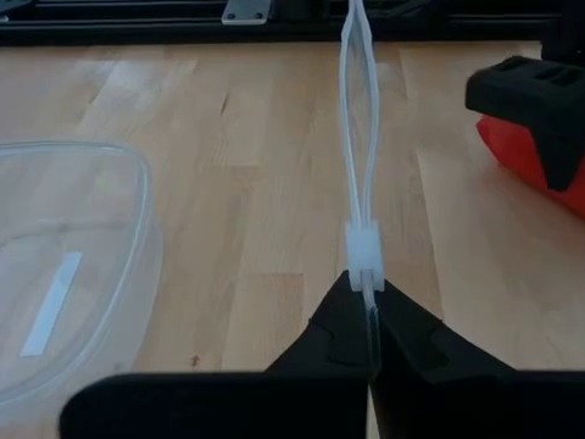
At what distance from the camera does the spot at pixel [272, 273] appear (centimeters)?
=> 25.9
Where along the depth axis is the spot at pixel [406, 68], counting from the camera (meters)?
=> 0.391
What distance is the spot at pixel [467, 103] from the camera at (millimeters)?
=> 210
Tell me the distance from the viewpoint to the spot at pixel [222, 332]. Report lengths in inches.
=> 9.3
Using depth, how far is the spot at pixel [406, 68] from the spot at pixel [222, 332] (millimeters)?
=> 311
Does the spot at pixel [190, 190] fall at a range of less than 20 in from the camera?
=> Yes.
